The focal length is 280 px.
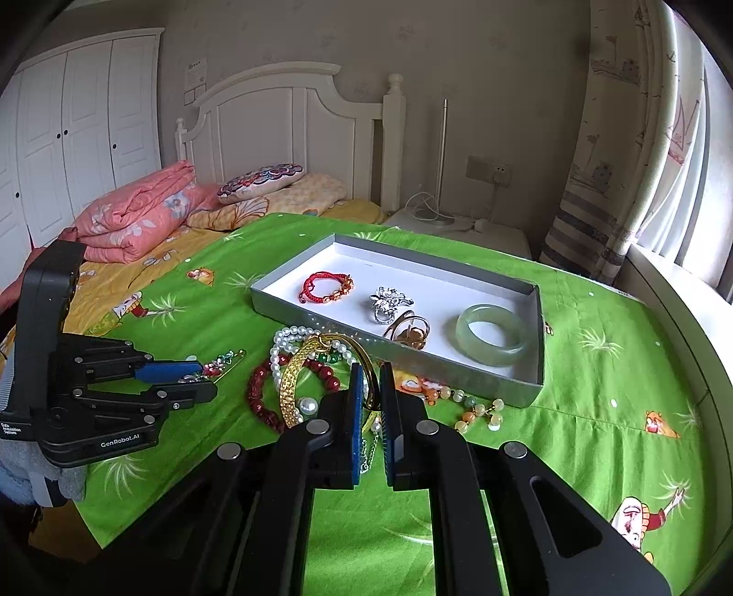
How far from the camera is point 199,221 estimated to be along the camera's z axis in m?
0.994

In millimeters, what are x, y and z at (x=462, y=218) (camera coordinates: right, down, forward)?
(367, -328, 1026)

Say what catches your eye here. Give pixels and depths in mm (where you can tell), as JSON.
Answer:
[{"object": "pale green jade bangle", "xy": [495, 335]}, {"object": "silver brooch", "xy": [390, 300], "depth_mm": 302}, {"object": "white headboard", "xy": [293, 119], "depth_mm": 1081}, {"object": "red cord bracelet", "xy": [325, 287]}, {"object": "gold bangle", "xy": [298, 381]}]

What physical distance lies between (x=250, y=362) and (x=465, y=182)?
105.3 cm

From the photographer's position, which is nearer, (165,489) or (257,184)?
(165,489)

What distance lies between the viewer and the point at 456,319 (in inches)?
11.82

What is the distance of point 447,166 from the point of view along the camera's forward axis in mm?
999

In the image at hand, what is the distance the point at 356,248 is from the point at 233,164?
1395mm

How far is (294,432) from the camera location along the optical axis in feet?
0.250

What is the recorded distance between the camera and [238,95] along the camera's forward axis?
108.3cm

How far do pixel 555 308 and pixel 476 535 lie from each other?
0.367m

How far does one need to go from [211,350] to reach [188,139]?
1912mm

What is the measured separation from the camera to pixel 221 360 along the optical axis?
9.57 inches

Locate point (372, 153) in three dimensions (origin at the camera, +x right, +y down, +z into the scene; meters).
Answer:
(0.017, -0.619, 1.053)

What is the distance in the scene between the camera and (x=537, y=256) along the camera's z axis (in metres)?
0.909

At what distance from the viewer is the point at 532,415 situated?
7.82 inches

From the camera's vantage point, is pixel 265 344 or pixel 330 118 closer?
pixel 265 344

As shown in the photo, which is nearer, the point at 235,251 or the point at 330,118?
the point at 235,251
